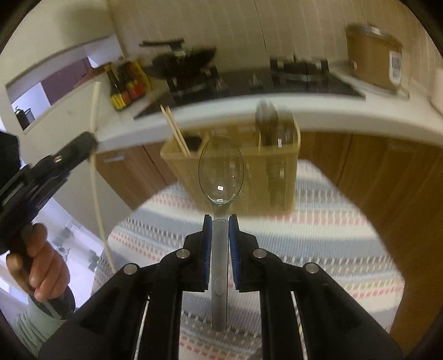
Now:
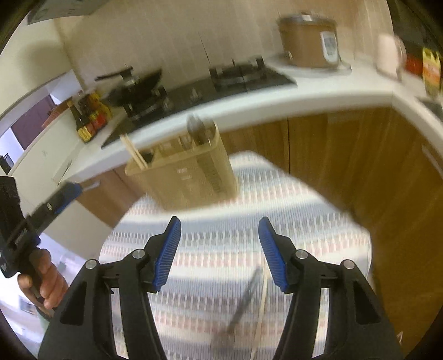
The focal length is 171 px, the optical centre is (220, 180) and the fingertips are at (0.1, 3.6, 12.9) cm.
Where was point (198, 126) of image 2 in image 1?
[270, 120]
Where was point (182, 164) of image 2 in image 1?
[244, 162]
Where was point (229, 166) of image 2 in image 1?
[295, 176]
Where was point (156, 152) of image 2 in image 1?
[204, 137]
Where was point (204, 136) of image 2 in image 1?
[274, 133]
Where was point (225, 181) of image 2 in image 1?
[288, 192]
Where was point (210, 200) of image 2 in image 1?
[259, 209]
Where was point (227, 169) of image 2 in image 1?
[294, 179]
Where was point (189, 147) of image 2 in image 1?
[251, 141]
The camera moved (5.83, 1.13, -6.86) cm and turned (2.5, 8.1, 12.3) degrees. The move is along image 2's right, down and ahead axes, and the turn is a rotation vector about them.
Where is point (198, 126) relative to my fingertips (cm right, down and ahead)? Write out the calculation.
Match in image 1: (270, 120)
Lens distortion: too large to triangulate
Estimated depth ≈ 29.5 cm
Right of the camera ≈ -4.0 cm
Down from the camera ≈ -9.6 cm
Offset = (right, down, depth) - fingertips = (-4.0, -9.6, 29.5) - (0.1, 3.6, 12.9) = (-4.1, -13.2, 16.6) cm
Between the fingers? no
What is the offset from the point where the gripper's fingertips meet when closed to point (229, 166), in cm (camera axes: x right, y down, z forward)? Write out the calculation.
Match in image 1: (295, 176)
Lens distortion: too large to triangulate
Estimated depth ≈ 32.0 cm
Right of the camera = (x - centre x) · depth / focal length = (229 - 220) · 32.0 / 171 = 1.7 cm
Down from the camera = (y - centre y) · depth / focal length = (166 - 180) · 32.0 / 171 = -2.6 cm
Offset = (right, down, depth) - fingertips = (1.7, -2.6, 32.0) - (0.1, 3.6, 12.9) = (1.6, -6.2, 19.1) cm
Between the fingers? no
